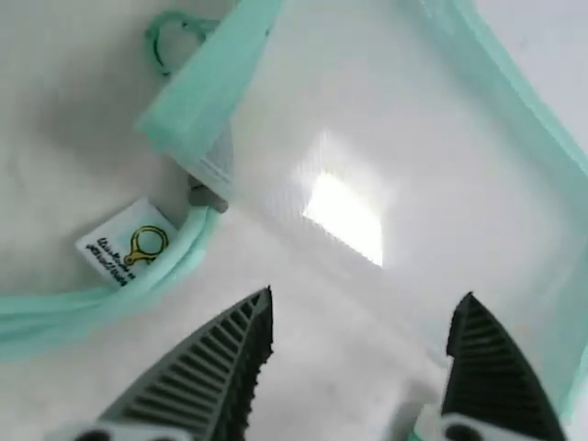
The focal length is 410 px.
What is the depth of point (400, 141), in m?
0.184
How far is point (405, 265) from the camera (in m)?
0.193
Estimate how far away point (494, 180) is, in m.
0.208
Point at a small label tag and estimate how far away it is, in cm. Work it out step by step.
Position in the image: (127, 243)
Endpoints: (96, 269), (157, 210)
Apparent span = √((157 − 96)² + (269 − 210)²) = 85 px
Actual span ≈ 2.8 cm
Distance = focal length × actual span ÷ apparent span = 410 × 2.8 ÷ 85 = 13.5 cm
